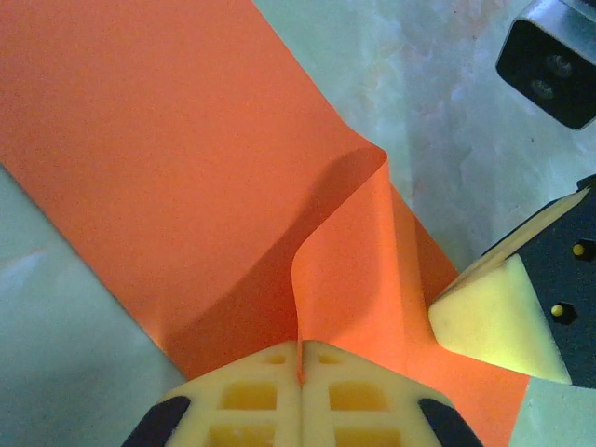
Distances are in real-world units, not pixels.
What's the length of the vector from the point at 176,304 to the point at 390,209?

~7.8 centimetres

What's the length of the vector from the point at 209,78 to the point at 331,178?

~5.1 centimetres

What's the length of the vector from the point at 582,264 to the point at 46,29?

~15.2 centimetres

How far is the point at 176,304 from me, looking through this camera?

~8.9 centimetres

Find the depth of the point at 5,325.

~7.2 centimetres

Estimate depth: the point at 582,264.

~9.5 centimetres

What's the range from the camera to the point at 209,78?

~11.5 centimetres

